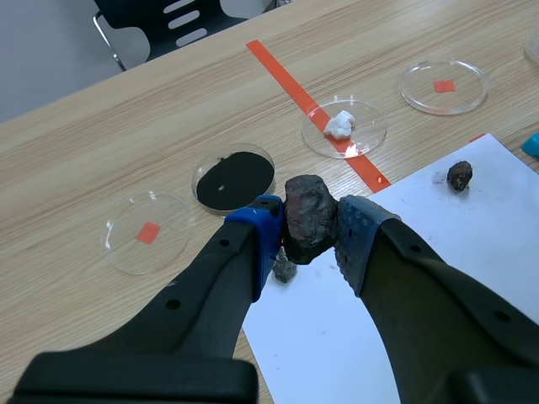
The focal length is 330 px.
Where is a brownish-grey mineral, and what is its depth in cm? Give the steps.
Location: (459, 174)
Opposite edges: (451, 184), (470, 165)
Size in the image = sqrt((470 - 451)^2 + (184 - 165)^2) = 27 px
Real size ≈ 2.2 cm
Distance = focal length * real size / size in the image = 330 * 2.2 / 27 = 26.9 cm
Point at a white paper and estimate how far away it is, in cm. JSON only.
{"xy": [313, 337], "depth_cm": 24.8}
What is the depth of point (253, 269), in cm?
11.4
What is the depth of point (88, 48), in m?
0.927
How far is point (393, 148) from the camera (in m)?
0.335
